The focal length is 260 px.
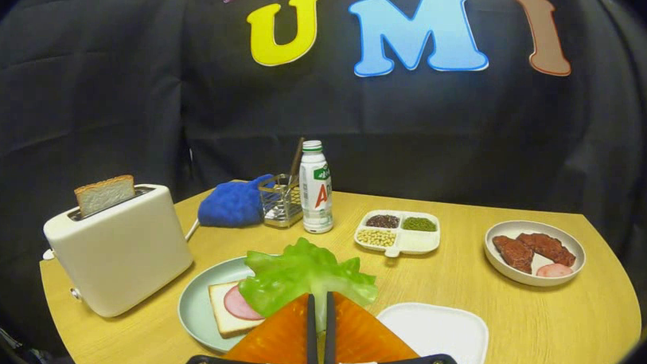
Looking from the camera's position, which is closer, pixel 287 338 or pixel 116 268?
pixel 287 338

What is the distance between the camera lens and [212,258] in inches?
17.16

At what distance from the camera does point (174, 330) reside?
24.2cm

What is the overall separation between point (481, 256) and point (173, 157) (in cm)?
120.8

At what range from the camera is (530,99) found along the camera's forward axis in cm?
44.5

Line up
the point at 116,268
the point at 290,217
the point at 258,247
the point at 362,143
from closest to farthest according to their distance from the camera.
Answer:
the point at 116,268
the point at 258,247
the point at 290,217
the point at 362,143

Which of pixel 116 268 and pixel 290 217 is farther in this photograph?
pixel 290 217

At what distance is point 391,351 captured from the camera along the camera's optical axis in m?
0.075

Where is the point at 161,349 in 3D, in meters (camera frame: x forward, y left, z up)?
(0.202, 0.197, -0.228)

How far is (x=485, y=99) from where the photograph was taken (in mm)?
503

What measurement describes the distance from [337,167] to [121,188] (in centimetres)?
56.5

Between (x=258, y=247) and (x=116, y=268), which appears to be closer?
(x=116, y=268)

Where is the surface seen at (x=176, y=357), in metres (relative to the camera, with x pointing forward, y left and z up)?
(0.195, 0.171, -0.228)

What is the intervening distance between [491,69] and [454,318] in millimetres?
595

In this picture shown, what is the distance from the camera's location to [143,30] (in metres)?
0.740

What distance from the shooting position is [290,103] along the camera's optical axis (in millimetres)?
769

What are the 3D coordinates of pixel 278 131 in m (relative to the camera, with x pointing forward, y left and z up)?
(0.818, 0.143, 0.186)

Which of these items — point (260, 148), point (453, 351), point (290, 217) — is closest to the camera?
point (453, 351)

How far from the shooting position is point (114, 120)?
76.8cm

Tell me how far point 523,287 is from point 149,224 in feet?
1.819

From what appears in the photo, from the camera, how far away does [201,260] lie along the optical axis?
42.6cm

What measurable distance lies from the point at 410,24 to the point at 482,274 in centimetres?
65.8

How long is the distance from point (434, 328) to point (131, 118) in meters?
1.208
